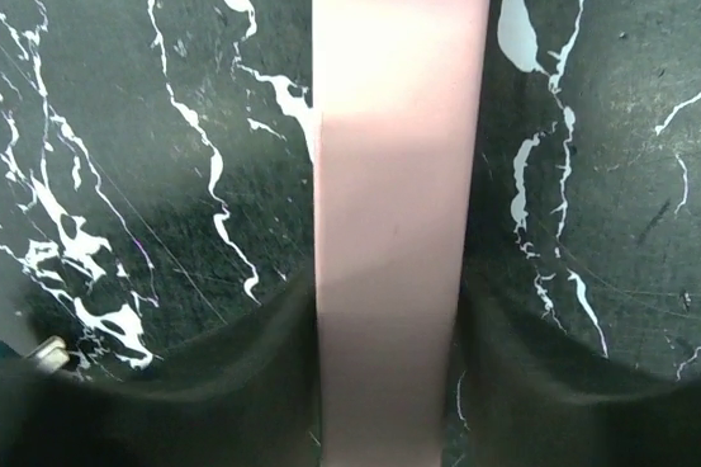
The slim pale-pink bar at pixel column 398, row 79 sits 7 centimetres from the gripper's fingertips.
